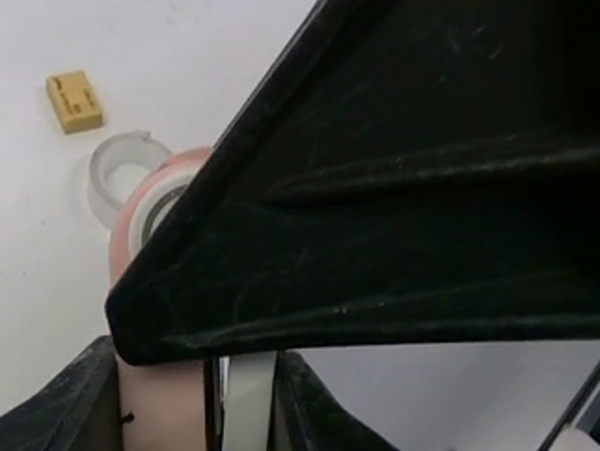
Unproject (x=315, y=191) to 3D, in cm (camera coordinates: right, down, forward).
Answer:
(0.2, -0.5, 10.6)

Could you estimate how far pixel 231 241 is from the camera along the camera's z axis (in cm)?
11.0

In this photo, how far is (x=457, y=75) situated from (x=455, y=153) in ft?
0.034

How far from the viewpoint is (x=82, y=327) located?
33.5 centimetres

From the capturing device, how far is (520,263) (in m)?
0.107

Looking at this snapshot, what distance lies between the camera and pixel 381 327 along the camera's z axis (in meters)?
0.108

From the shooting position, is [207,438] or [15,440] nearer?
[15,440]

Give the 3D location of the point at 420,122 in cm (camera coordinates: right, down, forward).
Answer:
(1.6, -1.4, 10.4)

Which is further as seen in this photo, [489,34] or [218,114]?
[218,114]

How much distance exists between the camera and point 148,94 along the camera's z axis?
428mm

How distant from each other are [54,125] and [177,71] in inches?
3.44

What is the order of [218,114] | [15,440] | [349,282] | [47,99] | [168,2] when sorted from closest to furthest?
[15,440]
[349,282]
[47,99]
[218,114]
[168,2]

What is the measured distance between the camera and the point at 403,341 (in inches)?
4.28

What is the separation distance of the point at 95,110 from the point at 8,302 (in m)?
0.120

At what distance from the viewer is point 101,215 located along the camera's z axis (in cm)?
36.8

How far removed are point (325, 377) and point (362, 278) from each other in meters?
0.261

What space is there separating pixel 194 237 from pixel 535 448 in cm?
32.0

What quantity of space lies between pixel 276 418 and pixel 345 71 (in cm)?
5.8

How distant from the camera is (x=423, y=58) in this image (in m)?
0.102

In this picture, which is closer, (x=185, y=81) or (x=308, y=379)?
(x=308, y=379)

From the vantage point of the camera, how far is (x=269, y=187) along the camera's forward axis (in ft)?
0.354

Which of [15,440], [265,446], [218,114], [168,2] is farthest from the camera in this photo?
[168,2]

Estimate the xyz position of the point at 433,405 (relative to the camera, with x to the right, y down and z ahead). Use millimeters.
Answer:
(67, 91, 372)
